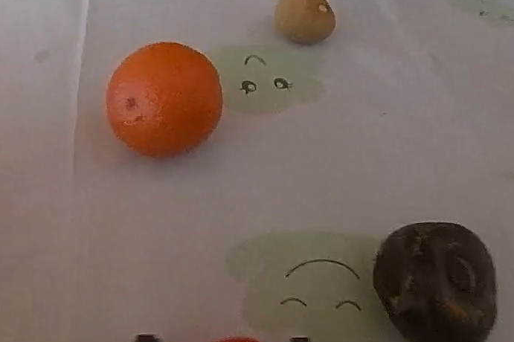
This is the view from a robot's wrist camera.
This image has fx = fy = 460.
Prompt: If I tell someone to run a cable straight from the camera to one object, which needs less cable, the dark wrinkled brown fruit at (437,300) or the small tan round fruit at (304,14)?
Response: The dark wrinkled brown fruit

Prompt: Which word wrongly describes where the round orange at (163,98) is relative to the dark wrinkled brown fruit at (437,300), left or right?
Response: Right

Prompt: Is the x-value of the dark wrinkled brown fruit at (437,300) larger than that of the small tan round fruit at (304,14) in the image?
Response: Yes

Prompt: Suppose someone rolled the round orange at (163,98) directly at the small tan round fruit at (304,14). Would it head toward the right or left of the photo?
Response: Right

